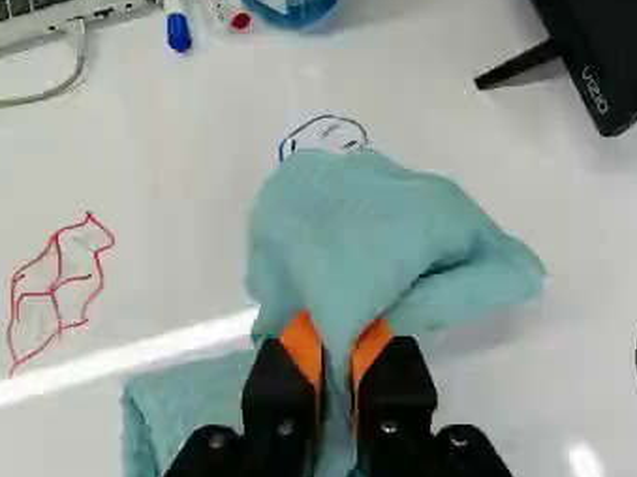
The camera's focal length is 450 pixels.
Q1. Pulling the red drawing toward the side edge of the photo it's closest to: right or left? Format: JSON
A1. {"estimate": "left"}

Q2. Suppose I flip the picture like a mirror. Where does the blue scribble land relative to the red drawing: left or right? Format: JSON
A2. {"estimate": "left"}

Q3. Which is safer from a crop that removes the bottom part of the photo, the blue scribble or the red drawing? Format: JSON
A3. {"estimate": "the blue scribble"}

